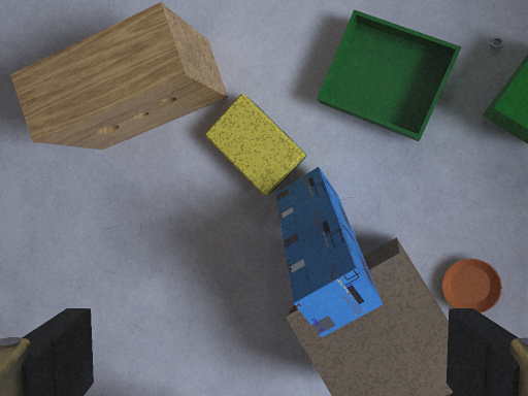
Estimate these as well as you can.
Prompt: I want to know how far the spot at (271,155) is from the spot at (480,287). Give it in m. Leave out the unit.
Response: 0.233

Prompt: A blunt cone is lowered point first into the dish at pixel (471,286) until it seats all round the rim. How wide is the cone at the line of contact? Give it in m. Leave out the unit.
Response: 0.050

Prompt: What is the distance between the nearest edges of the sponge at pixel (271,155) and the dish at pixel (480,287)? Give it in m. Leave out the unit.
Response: 0.173

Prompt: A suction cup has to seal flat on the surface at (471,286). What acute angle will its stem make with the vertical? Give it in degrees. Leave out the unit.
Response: 0

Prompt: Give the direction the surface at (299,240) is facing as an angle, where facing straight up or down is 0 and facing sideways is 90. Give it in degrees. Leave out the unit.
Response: 60

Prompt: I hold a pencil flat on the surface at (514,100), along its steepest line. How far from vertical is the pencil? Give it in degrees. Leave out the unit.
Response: 90

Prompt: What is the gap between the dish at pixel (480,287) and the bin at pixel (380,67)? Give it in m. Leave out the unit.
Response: 0.118

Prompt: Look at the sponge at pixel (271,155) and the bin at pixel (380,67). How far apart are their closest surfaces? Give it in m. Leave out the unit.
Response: 0.046

